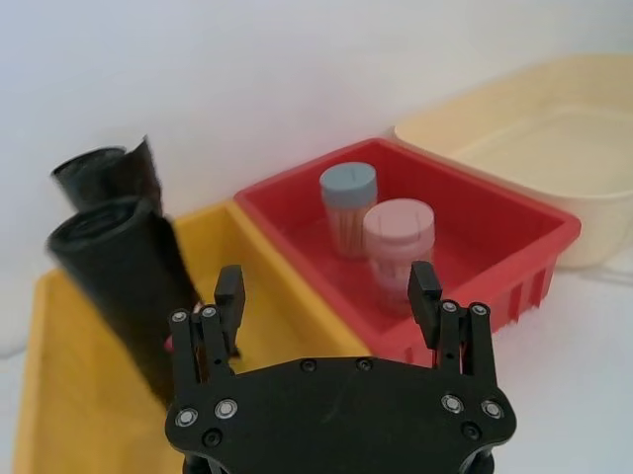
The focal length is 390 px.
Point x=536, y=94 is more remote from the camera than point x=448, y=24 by 98 millimetres.
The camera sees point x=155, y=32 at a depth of 298 millimetres.
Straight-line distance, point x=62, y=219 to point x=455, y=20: 466 millimetres.
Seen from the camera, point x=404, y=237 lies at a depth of 276 millimetres.
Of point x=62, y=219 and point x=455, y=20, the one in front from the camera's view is point x=62, y=219.
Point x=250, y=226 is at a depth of 337 millimetres.
